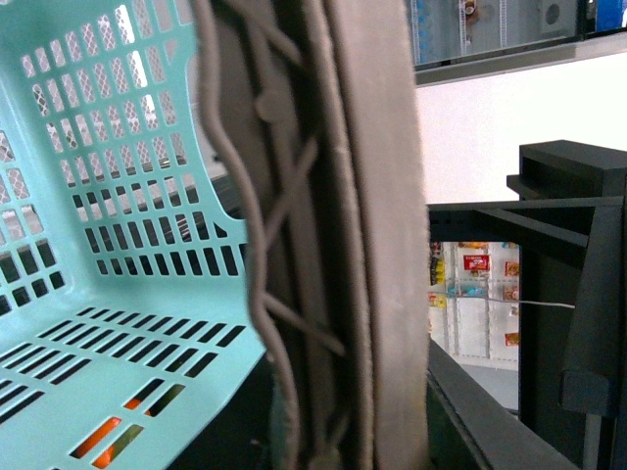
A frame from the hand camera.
### Of the teal basket at (109,295) and point (80,89), which has the smaller depth? Answer in a sentence.
That's point (80,89).

### Of point (178,103) and point (392,292), which has the smaller depth? Answer in a sentence.
That's point (392,292).

### Of point (477,430) and point (75,288), which has the smaller depth? Answer in a sentence.
That's point (477,430).

### Of point (139,41) and point (99,187), which has the smaller depth? Answer in a sentence.
That's point (139,41).

### Distance from the teal basket at (109,295) to point (99,187)? Roughly is fine. Tell me briefly.
approx 91 mm

